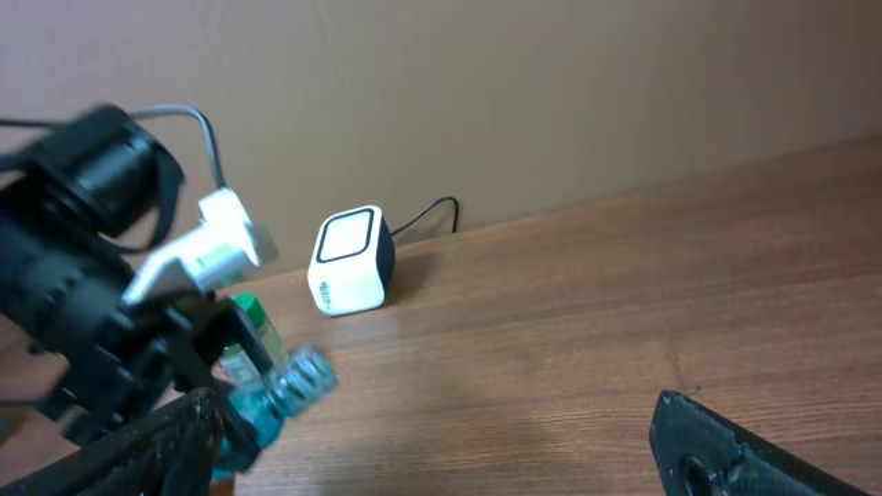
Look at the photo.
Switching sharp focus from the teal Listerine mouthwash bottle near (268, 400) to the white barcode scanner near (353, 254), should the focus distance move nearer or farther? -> farther
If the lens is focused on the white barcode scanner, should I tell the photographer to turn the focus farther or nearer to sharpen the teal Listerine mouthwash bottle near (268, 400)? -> nearer
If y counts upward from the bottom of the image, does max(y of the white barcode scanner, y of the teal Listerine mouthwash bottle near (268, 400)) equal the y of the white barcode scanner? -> yes
